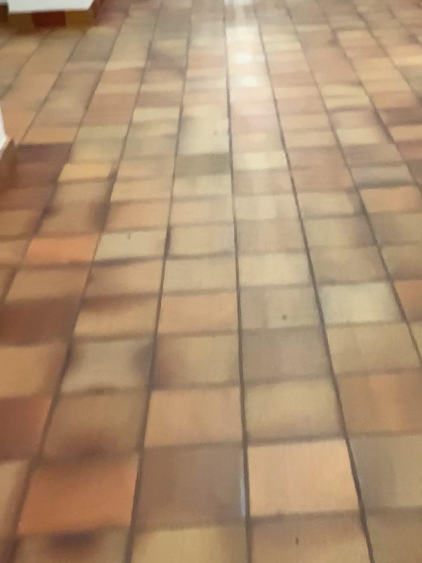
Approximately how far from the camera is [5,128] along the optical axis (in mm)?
4402

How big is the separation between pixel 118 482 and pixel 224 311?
30.9 inches

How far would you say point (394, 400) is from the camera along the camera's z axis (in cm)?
223

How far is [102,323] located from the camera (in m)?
2.68

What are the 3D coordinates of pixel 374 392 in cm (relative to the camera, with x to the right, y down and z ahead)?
(43, 29, 227)

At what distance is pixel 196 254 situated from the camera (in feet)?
10.0

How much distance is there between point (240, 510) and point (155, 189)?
191 cm

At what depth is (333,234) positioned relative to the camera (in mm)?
3123

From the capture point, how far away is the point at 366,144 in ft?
12.8

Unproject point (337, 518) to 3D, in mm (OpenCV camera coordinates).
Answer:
(275, 512, 1888)

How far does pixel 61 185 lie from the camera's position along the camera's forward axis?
369cm

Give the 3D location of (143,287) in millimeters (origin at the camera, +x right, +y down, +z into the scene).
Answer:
(-220, 18, 2866)

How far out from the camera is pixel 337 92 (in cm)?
460

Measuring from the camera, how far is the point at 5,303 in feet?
9.31
